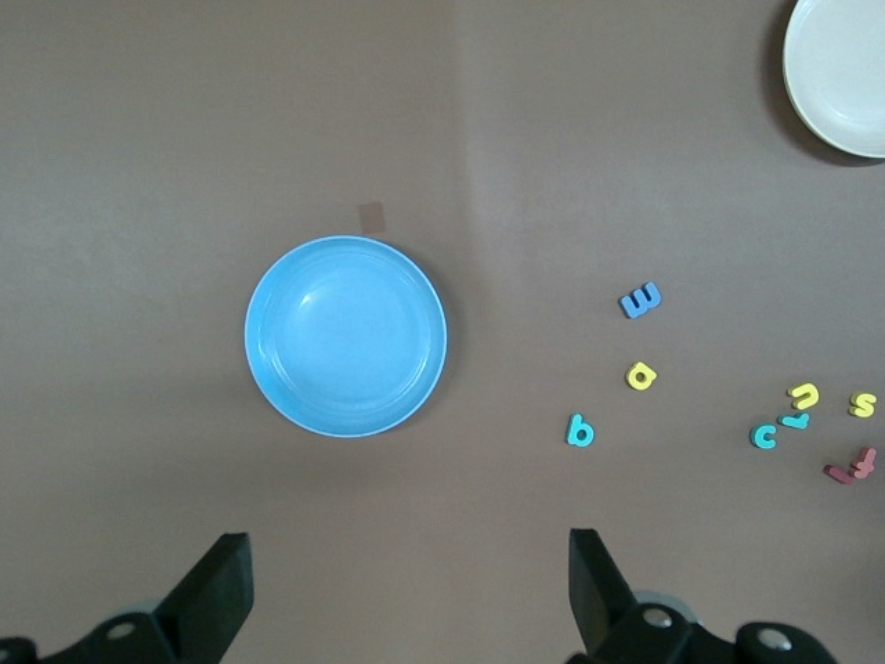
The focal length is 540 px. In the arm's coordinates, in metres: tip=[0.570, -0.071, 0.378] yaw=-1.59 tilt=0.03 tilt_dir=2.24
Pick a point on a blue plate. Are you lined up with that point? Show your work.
Blue plate: at (347, 336)
Where the gripper would land: (444, 363)
Gap right in the image ≈ -0.099 m
Gap up in the image ≈ 0.025 m
Image right, in the arm's axes = (cos(yaw), sin(yaw)) = (cos(-1.59), sin(-1.59)) = (-0.019, -1.000)
Image up, in the arm's axes = (-sin(yaw), cos(yaw)) = (1.000, -0.019)
Move = gap right * image right + gap up * image up = -0.099 * (-0.019, -1.000) + 0.025 * (1.000, -0.019) = (0.027, 0.099) m
Target = tip + move = (0.570, -0.071) + (0.027, 0.099) = (0.597, 0.028) m
Distance to move = sqrt(0.027^2 + 0.099^2) = 0.103 m
Lined up (within 0.02 m)? 0.103 >= 0.02, so no
